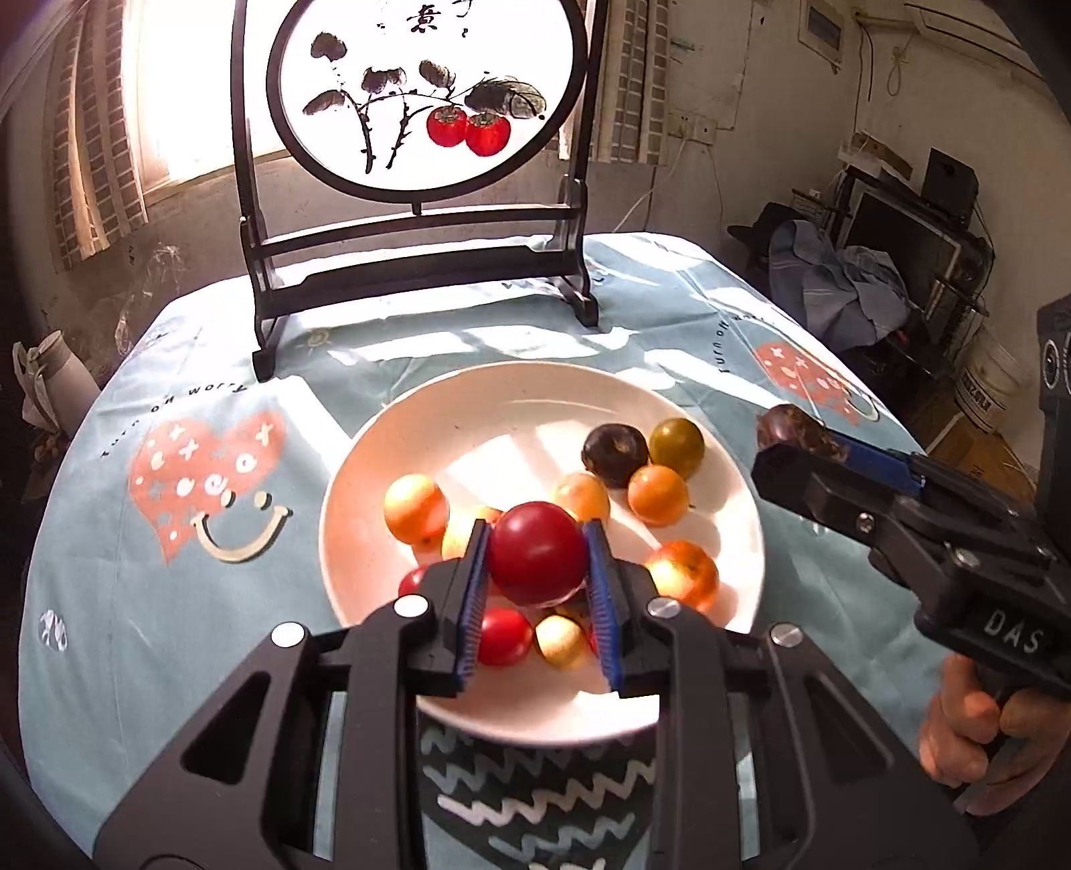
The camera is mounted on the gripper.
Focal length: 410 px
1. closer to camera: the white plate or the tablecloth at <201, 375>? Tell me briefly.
The white plate is in front.
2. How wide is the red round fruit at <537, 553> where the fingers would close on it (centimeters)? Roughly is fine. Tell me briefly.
It measures about 3 centimetres.
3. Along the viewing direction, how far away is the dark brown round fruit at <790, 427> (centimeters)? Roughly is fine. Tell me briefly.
It's 11 centimetres away.
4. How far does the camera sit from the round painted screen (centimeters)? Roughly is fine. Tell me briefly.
28 centimetres or so.
